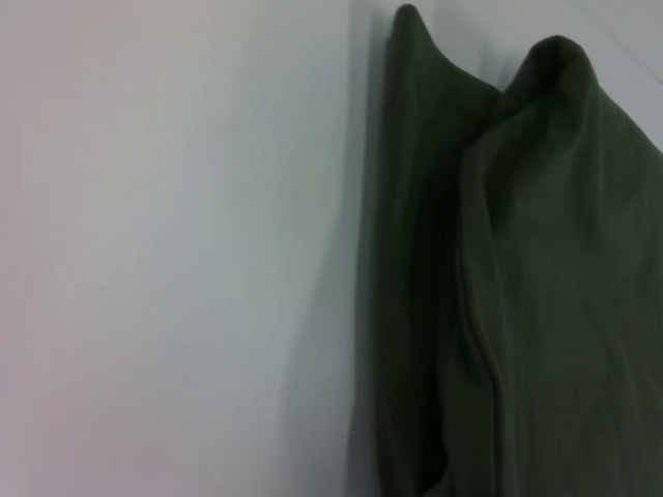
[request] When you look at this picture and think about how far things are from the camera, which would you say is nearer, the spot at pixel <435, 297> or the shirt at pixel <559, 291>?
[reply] spot at pixel <435, 297>
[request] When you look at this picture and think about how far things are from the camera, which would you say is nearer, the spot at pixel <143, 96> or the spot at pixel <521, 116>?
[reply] spot at pixel <143, 96>
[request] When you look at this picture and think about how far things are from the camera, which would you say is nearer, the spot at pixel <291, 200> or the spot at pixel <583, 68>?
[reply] spot at pixel <291, 200>
